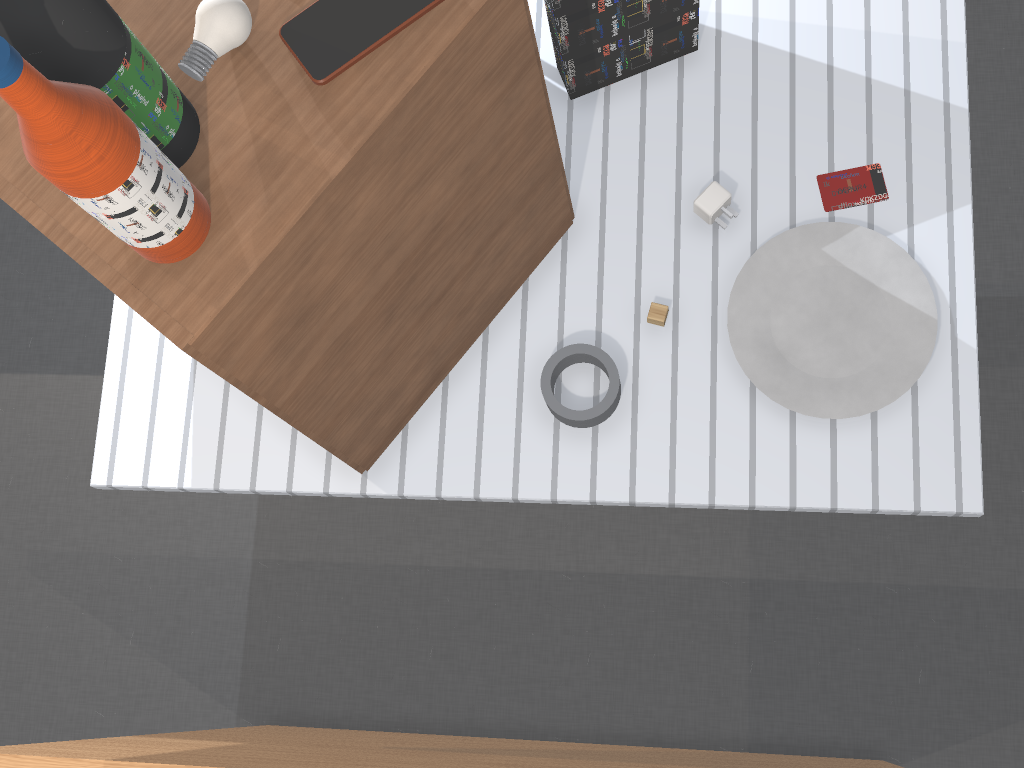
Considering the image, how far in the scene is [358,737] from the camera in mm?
2218

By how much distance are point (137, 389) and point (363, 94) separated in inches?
31.46

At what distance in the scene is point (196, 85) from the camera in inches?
44.66

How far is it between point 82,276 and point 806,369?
5.924 feet

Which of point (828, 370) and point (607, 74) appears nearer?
point (828, 370)

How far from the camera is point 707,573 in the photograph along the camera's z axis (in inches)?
98.38

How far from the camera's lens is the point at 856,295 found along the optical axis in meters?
1.655

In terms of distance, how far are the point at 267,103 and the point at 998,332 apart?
1.859 m

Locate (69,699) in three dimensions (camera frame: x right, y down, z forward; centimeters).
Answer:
(-91.1, 65.0, 260.3)

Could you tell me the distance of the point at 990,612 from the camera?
2414mm

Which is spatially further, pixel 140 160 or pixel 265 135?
pixel 265 135

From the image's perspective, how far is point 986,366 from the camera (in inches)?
99.41

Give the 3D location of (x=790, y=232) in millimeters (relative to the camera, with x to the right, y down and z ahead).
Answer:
(369, -201, 1674)

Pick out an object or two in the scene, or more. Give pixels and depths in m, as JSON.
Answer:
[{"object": "bulb", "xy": [215, 34], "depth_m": 1.099}, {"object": "charger", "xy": [714, 204], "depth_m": 1.673}]

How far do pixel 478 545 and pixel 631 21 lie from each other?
1.251 metres

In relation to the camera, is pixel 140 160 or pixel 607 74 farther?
pixel 607 74

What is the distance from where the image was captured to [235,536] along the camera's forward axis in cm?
264.0

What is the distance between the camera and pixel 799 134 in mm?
1722
